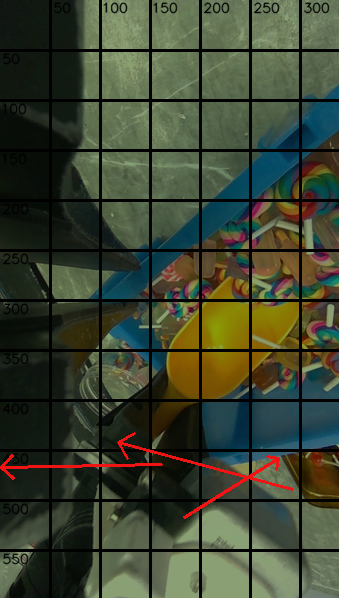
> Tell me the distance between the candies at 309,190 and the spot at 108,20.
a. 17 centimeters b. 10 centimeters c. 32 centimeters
a
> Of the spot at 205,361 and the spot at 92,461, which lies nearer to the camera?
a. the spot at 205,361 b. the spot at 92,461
b
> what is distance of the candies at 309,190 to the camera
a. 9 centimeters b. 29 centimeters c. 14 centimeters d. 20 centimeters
c
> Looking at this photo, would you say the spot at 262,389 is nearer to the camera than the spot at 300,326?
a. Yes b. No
b
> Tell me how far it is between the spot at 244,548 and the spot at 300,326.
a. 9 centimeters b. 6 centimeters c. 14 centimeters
c
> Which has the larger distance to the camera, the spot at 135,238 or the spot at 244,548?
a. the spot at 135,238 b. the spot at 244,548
a
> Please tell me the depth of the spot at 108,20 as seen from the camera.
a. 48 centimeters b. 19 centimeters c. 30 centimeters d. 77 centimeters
b
